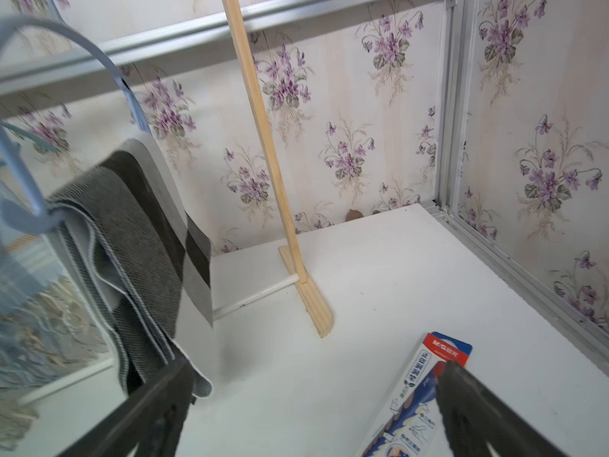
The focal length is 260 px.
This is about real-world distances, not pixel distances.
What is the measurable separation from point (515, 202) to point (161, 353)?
0.56m

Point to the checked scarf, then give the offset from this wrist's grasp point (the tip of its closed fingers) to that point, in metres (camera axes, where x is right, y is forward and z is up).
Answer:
[138,237], offset (-0.147, 0.130, 0.043)

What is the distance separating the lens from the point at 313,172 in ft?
1.88

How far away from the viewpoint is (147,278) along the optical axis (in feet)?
0.71

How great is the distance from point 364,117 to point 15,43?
604mm

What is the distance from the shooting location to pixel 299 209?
1.991 feet

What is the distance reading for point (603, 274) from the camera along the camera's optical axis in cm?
33.6

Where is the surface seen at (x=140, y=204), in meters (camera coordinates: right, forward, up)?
(-0.157, 0.247, 0.021)

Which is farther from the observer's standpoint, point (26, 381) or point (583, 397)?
point (26, 381)

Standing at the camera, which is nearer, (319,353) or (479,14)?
(319,353)

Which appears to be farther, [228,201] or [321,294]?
[228,201]

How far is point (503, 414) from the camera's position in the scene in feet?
0.22

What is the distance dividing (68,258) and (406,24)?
1.892 feet

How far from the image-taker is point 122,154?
26.8 centimetres

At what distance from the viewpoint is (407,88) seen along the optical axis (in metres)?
0.51

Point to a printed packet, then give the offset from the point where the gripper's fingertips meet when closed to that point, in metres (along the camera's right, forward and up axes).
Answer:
[429, 376], offset (0.137, 0.188, -0.103)

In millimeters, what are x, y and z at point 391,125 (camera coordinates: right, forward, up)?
(186, 546, 205)

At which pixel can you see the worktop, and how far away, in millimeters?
(376, 276), 438 millimeters

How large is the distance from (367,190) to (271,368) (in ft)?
1.37

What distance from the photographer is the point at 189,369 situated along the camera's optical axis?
98 millimetres
